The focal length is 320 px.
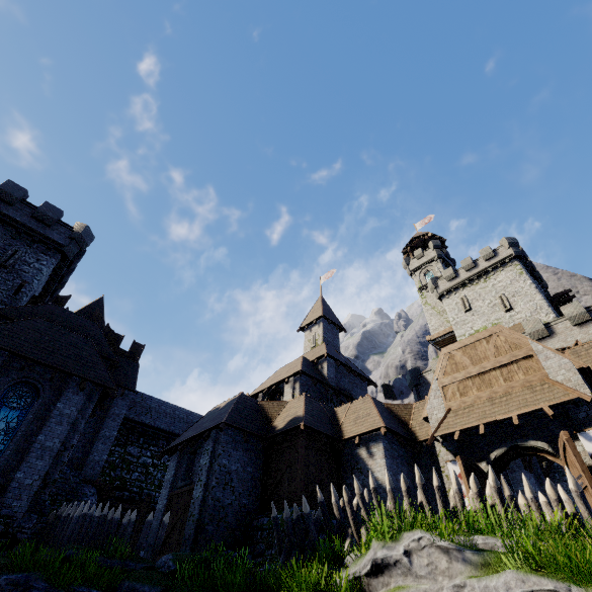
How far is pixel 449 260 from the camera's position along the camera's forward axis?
54.2 meters

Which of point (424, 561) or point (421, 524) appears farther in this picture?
point (421, 524)

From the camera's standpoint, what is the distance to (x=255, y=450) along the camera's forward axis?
18.6 m

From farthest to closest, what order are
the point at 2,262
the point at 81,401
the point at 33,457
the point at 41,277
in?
the point at 41,277, the point at 2,262, the point at 81,401, the point at 33,457

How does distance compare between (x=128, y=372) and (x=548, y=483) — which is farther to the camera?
(x=128, y=372)

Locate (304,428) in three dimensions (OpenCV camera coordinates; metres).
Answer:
(0.46, 7.20, 17.72)

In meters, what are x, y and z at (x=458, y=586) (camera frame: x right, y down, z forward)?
(2.94, 5.22, 5.89)

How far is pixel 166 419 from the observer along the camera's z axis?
102 ft

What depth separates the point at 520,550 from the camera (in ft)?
19.8

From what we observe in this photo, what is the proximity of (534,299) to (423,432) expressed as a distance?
25.5m

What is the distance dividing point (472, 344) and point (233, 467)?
1381 cm

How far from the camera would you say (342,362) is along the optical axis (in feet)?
95.8

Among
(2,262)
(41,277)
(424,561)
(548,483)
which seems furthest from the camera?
(41,277)

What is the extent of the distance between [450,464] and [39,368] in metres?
19.6

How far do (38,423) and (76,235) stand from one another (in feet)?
53.5

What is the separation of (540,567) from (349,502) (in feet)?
18.5

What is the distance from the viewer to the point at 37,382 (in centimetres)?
1557

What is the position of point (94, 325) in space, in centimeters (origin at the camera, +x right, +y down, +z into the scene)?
(-1419, 207, 2300)

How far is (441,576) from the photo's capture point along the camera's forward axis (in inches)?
245

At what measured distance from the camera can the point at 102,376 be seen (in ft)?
57.5

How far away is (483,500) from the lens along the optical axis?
8690mm

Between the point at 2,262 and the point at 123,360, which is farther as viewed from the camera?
the point at 123,360

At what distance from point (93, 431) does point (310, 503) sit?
591 inches
